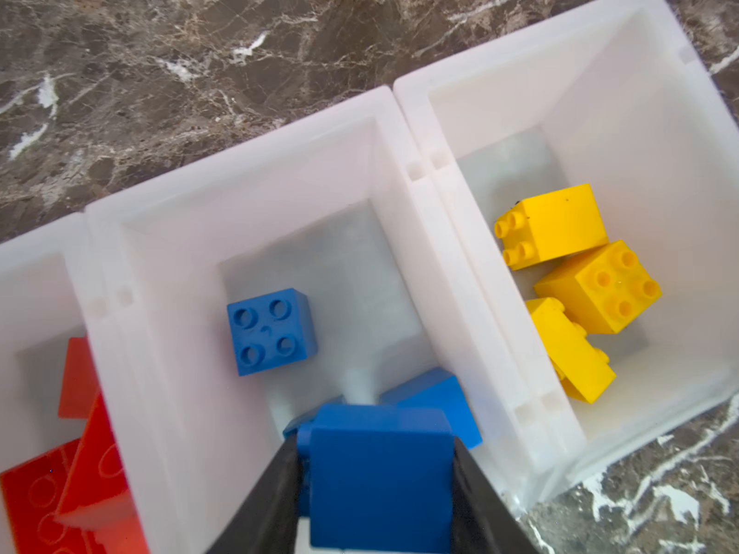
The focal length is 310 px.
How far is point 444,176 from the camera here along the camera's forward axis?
115mm

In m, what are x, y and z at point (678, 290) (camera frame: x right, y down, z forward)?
(0.157, 0.006, 0.158)

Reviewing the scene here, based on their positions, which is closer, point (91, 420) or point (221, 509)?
point (221, 509)

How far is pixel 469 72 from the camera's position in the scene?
4.75 inches

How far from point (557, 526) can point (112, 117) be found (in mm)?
355

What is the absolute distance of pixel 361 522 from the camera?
0.08 metres

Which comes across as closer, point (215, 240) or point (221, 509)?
point (221, 509)

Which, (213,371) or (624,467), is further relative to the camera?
(624,467)

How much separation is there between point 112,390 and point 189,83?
0.19 metres

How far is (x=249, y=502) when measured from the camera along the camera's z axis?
0.07 metres

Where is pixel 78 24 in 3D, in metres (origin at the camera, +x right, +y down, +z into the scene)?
(-0.196, -0.160, 0.210)

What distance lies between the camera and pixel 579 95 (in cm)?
16.7

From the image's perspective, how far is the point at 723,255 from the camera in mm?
133

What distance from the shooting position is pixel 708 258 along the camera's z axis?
0.14 meters

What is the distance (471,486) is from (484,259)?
0.07 m

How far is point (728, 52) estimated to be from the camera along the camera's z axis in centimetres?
21.6

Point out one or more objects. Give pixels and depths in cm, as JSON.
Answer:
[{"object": "blue lego", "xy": [269, 330], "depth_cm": 14.3}]

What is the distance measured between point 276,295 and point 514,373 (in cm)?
10.3
